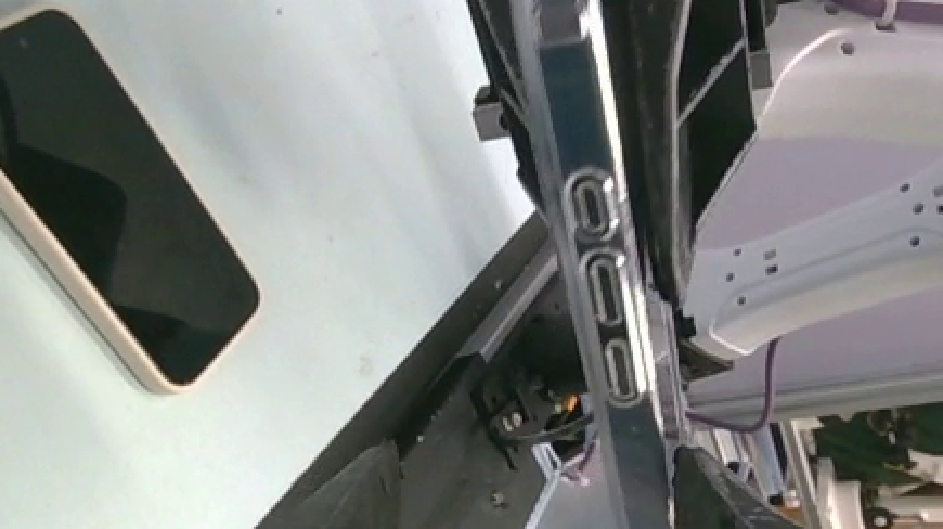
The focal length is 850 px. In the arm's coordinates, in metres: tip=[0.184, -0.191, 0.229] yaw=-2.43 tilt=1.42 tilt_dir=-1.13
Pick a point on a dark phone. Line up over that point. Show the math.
Dark phone: pixel (31, 89)
Where the gripper would land: (536, 430)
Offset right in the image ≈ 0.004 m
Offset up in the image ≈ 0.159 m
Image right, in the arm's axes = (cos(yaw), sin(yaw)) = (cos(-2.43), sin(-2.43)) = (-0.757, -0.653)
Image up, in the arm's axes = (-sin(yaw), cos(yaw)) = (0.653, -0.757)
Move = offset right × image right + offset up × image up = 0.004 × (-0.757, -0.653) + 0.159 × (0.653, -0.757) = (0.101, -0.123) m
Goal = tip + move = (0.184, -0.191) + (0.101, -0.123) = (0.285, -0.314) m
Distance to move = √(0.101² + (-0.123)²) = 0.159 m
Lined up before moving (within 0.02 m)? 0.159 ≥ 0.02, so no
